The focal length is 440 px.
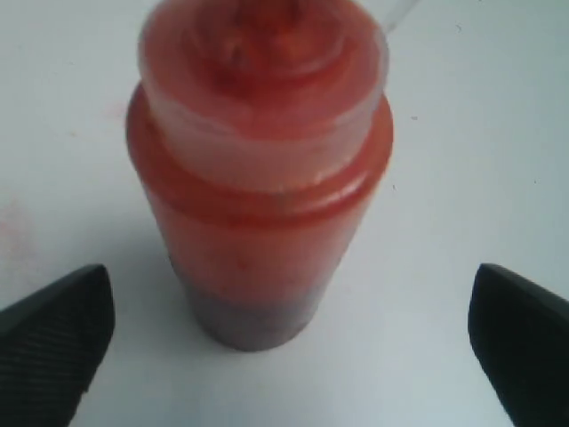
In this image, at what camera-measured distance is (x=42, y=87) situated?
0.299 meters

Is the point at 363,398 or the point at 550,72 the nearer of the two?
the point at 363,398

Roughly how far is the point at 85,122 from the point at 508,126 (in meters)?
0.289

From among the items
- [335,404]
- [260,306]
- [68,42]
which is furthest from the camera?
[68,42]

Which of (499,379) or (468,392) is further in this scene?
(468,392)

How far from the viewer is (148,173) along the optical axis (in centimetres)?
10.3

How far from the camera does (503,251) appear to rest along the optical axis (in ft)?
0.861

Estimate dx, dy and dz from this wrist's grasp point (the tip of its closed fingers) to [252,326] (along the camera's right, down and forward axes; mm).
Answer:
(-14, 19, 58)

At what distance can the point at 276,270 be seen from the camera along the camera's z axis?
4.96 inches

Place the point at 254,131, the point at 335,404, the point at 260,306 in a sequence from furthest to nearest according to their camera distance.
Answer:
the point at 335,404 → the point at 260,306 → the point at 254,131

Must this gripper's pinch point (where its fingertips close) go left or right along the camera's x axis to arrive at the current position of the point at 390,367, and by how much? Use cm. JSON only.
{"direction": "right", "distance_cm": 5.3}

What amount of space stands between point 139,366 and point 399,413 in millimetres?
128

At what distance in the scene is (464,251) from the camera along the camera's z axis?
26.1cm

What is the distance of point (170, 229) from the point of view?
0.389 feet

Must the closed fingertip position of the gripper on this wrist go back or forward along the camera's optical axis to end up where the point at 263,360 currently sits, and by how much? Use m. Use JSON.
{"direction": "forward", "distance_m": 0.101}

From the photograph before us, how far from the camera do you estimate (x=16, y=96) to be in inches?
11.57

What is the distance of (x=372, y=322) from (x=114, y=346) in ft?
0.436

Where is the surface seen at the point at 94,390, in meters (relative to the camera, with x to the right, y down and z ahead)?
(-0.089, 0.092, 0.209)

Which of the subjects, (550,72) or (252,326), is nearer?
(252,326)

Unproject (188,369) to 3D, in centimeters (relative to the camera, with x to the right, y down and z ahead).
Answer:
(-4.7, 8.5, 21.7)

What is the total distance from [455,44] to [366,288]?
0.727 ft

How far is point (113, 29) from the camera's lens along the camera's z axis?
33.3 centimetres

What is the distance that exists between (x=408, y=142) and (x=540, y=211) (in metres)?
0.091

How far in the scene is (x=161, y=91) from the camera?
9.0cm

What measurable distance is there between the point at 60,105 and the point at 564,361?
0.304 meters

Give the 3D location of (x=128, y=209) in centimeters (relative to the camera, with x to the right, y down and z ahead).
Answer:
(-9.1, 0.8, 25.9)

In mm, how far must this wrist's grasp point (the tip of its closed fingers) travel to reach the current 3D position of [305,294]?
43
